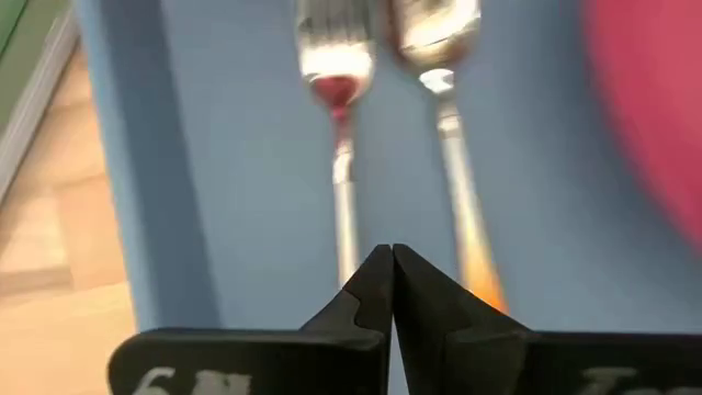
Prompt: Check if pixel (395, 283) is closer to camera than the fork seen at (335, 88). Write 1 for yes and 0 for no.
Response: 1

Prompt: Check if pixel (465, 259) is closer to camera than pixel (3, 139). Write 1 for yes and 0 for no.
Response: 1

Prompt: Check if pixel (1, 169) is closer to camera than pixel (574, 21). Write 1 for yes and 0 for no.
Response: 0

Prompt: Let me know whether pixel (187, 179) is farther from the camera than 31 centimeters. Write 1 for yes and 0 for no.
Response: 0

